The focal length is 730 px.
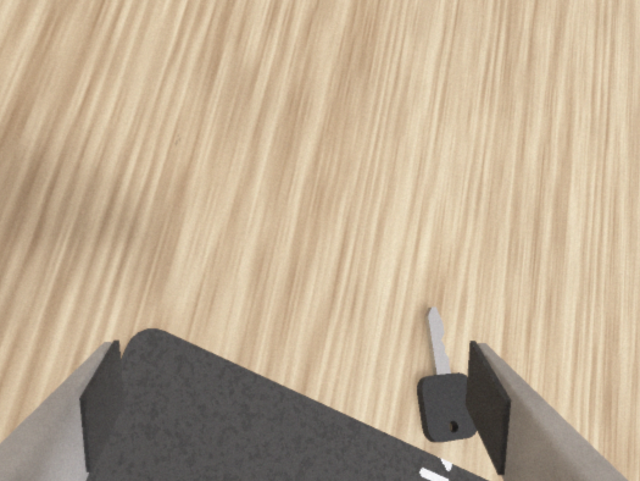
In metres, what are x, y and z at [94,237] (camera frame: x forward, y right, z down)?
(0.201, -0.063, -0.001)

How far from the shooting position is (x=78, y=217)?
200 millimetres

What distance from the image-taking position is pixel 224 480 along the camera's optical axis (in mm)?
203

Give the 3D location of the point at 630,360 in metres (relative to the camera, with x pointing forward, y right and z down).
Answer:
(0.307, 0.127, 0.049)

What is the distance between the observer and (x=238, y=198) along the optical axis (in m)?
0.228

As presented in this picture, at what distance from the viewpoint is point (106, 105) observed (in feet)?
0.697

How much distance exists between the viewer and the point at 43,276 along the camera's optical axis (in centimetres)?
19.1

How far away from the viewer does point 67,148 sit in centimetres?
20.3

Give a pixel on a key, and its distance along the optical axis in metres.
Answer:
(443,391), 0.248 metres

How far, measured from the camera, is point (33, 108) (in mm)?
201

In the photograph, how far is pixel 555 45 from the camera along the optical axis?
333 mm

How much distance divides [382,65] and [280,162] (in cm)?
6.4
